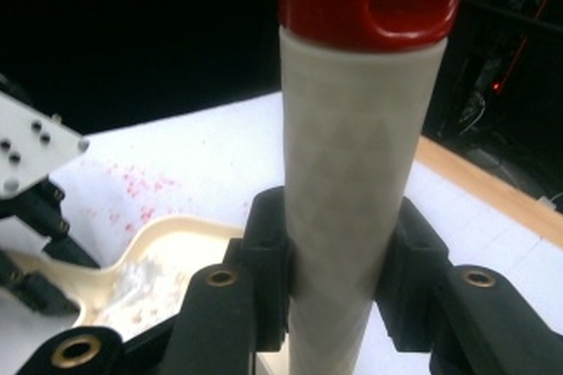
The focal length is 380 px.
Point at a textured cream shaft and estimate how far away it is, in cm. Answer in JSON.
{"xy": [357, 94], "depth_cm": 5.7}
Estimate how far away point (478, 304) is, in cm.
6.4
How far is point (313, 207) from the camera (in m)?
0.073
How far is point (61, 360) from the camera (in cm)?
5.5
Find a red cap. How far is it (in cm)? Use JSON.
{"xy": [357, 25], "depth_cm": 5.1}
